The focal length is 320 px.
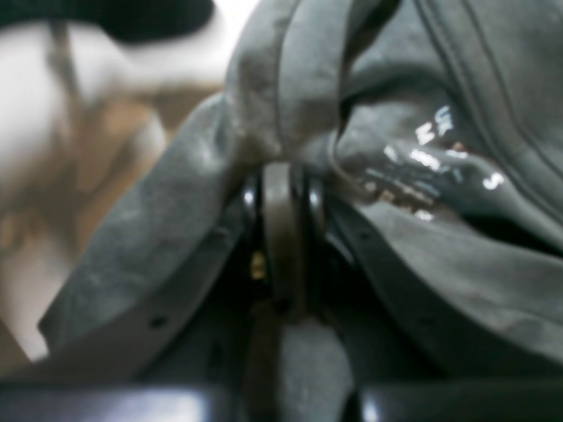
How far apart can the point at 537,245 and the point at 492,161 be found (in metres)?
0.04

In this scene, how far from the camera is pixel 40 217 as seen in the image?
0.644ft

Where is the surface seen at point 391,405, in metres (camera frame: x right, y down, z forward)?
(0.012, 0.021, 0.034)

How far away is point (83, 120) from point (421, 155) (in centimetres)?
19.1

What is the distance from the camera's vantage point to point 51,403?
36mm

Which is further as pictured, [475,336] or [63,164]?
[63,164]

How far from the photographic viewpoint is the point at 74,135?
19.7 cm

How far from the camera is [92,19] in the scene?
0.20m

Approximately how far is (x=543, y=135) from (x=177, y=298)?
136mm

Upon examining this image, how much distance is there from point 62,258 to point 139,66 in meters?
0.12

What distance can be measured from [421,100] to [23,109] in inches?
9.35

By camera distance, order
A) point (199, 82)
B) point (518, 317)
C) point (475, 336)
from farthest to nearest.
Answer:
point (199, 82), point (518, 317), point (475, 336)

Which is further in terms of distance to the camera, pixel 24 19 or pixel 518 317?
pixel 24 19

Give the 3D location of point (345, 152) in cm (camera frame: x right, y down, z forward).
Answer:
(2.5, -2.3, 12.6)

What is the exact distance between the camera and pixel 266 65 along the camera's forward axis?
0.12 meters

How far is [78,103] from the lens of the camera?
20.0 cm

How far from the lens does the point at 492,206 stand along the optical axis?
117 millimetres

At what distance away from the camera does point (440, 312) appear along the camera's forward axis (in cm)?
5.6

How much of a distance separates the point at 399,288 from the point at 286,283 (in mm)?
42

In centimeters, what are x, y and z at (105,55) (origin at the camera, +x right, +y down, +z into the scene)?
(-10.6, -9.4, 19.8)

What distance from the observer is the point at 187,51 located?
18.3cm

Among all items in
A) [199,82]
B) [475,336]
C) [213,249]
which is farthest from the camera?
[199,82]

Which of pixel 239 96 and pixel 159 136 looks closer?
pixel 239 96
